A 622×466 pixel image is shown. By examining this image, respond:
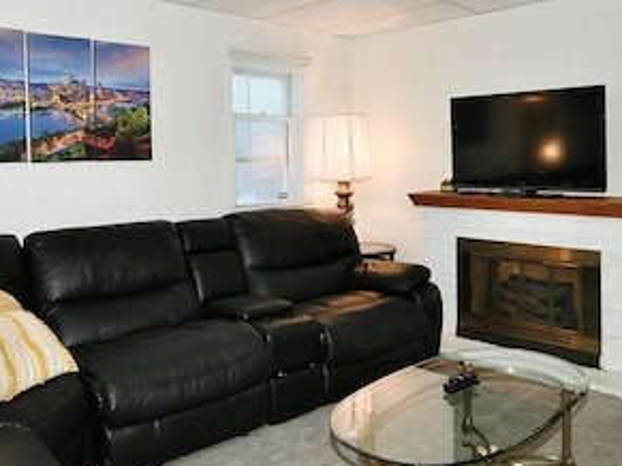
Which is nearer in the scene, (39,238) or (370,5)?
(39,238)

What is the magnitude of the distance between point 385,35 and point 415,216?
1557 mm

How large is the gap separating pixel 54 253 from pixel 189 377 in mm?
1019

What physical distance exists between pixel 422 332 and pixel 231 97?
84.5 inches

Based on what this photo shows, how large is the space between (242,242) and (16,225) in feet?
4.24

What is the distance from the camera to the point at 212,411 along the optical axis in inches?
115

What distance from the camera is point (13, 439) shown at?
2.11 metres

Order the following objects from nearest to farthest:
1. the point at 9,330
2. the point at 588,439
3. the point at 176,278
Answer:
the point at 9,330
the point at 588,439
the point at 176,278

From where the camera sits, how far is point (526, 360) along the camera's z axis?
122 inches

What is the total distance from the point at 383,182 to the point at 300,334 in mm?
2358

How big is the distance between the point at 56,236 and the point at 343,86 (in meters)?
2.88

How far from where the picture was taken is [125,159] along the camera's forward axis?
3.97 metres

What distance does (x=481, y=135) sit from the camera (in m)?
4.37

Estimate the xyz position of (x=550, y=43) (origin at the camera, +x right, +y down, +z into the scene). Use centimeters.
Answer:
(166, -131, 410)

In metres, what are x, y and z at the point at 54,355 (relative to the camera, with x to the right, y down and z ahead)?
(-1.00, 0.47, 2.56)

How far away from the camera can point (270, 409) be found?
318 cm

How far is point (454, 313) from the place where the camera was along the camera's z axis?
15.2 ft

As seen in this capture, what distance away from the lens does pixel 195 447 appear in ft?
9.51

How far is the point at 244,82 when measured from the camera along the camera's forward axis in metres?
4.67

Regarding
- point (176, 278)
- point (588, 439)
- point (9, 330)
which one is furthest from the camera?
point (176, 278)

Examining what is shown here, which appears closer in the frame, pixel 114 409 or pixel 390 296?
pixel 114 409

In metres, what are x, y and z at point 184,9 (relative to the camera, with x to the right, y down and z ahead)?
(-0.86, -1.55, 4.16)

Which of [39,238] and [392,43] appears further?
[392,43]
